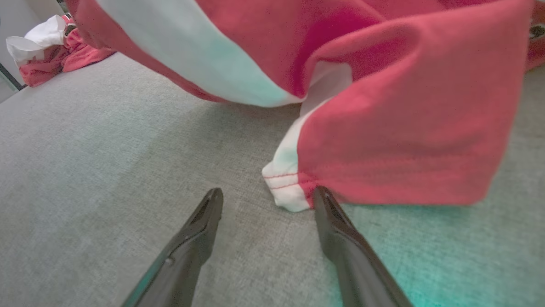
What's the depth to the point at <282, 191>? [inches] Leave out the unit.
4.0
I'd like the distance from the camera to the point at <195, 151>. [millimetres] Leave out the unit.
147
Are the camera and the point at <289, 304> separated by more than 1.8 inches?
Yes.
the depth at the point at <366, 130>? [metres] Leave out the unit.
0.087
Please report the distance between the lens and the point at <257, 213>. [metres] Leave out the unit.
0.108
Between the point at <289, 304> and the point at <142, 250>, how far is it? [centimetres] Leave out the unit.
7.9
